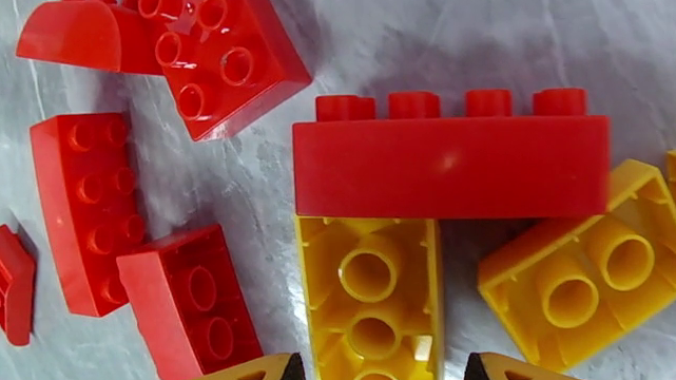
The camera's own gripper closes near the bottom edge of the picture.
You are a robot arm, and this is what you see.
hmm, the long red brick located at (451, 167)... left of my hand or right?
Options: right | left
right
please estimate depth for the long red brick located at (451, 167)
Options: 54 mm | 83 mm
83 mm
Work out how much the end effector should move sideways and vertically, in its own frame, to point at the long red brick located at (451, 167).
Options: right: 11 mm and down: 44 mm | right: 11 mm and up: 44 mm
right: 11 mm and up: 44 mm
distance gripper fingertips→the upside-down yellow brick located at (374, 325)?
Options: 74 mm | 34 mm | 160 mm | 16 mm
16 mm
